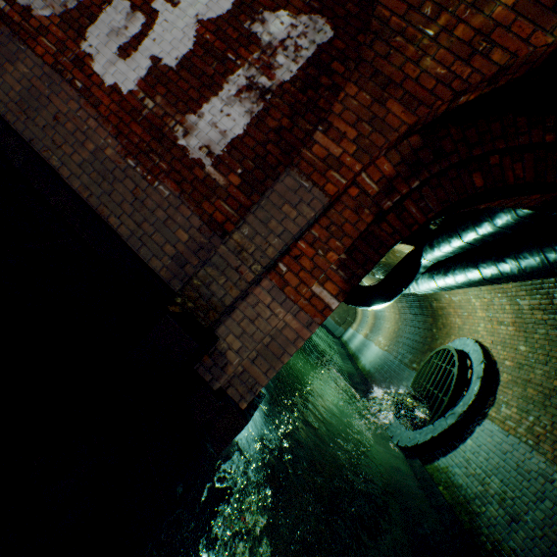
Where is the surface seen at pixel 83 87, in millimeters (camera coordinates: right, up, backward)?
(-2054, 2020, -3303)

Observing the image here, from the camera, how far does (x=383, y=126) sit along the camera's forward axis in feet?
8.41

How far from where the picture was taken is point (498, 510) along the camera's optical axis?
4755 mm

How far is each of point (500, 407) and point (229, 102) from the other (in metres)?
7.26

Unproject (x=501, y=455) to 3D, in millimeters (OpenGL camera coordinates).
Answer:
(3853, -3044, -5422)

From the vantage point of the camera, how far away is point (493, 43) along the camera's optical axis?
7.19ft

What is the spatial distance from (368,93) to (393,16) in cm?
58

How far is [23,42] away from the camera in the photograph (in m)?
3.46

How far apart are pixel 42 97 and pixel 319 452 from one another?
235 inches

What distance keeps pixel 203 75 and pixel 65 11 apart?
6.07 feet

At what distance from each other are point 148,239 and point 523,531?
6022 mm

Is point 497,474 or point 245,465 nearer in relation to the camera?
point 245,465

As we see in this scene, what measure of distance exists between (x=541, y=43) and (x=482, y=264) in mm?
3422

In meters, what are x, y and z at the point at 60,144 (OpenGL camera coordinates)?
(-2.27, 1.40, -3.28)

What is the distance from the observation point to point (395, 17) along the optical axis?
94.8 inches

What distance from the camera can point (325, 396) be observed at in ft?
28.8

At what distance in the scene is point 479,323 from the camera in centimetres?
812

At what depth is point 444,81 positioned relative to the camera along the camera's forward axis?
238 centimetres

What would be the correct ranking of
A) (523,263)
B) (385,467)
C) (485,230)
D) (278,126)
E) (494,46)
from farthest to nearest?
(385,467)
(485,230)
(523,263)
(278,126)
(494,46)

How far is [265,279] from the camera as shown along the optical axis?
109 inches

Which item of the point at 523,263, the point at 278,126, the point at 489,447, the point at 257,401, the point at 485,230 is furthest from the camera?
the point at 489,447

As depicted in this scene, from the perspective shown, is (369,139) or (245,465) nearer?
(369,139)
